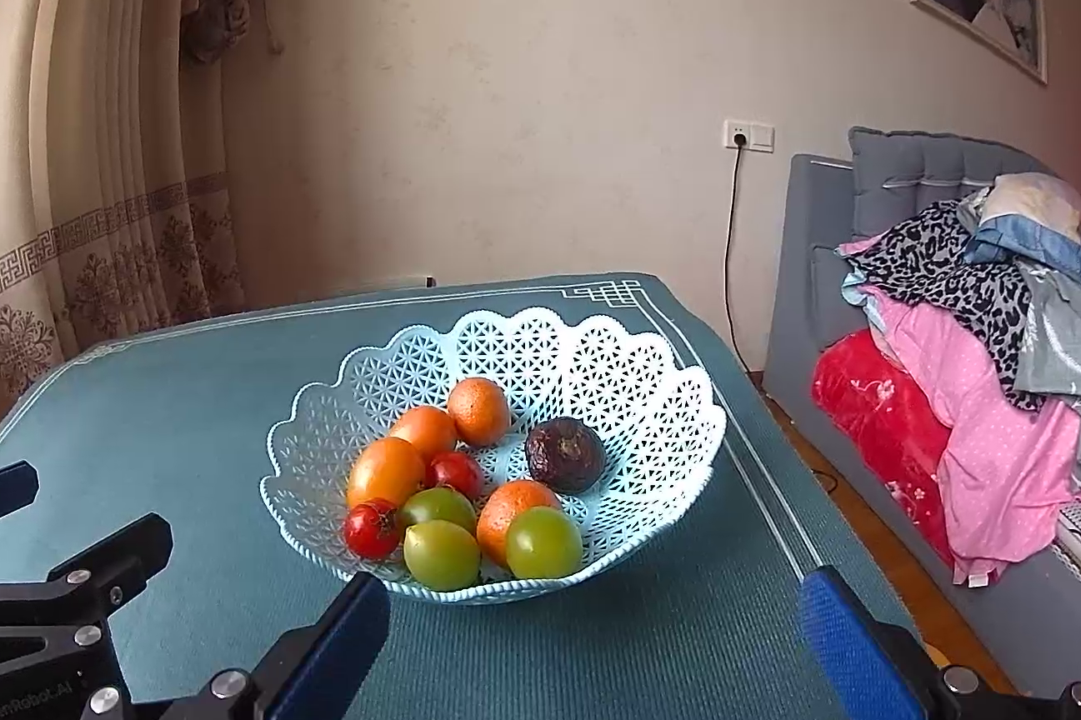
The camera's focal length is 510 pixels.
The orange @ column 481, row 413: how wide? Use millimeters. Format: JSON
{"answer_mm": 31}
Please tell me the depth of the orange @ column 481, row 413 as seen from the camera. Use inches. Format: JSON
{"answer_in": 10.8}
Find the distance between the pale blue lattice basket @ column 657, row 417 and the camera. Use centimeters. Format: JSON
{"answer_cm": 27.3}
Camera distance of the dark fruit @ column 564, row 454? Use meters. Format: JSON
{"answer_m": 0.250}
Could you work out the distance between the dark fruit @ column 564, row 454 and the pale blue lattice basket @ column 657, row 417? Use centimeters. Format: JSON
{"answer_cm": 5.7}
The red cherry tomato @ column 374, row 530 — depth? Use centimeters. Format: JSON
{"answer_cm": 19.2}
